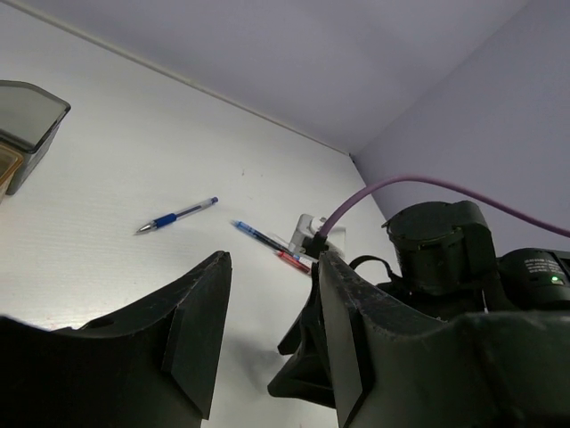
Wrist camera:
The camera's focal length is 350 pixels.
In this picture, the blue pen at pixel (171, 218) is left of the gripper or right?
Left

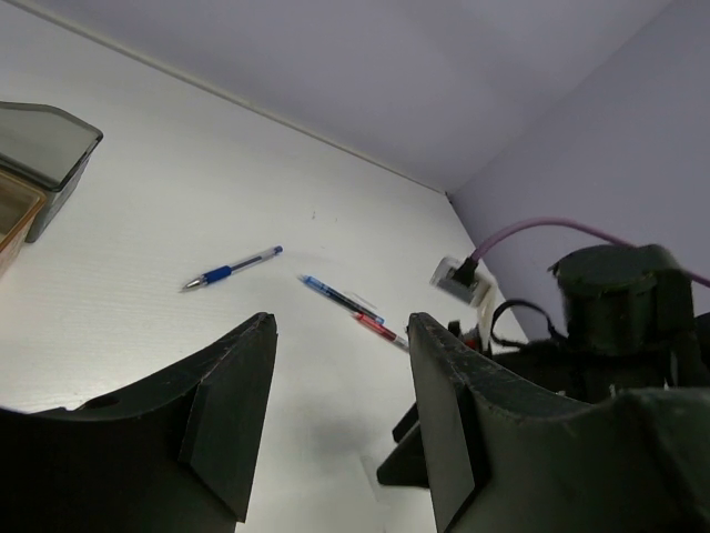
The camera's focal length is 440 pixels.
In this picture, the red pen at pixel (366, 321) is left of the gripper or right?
Right

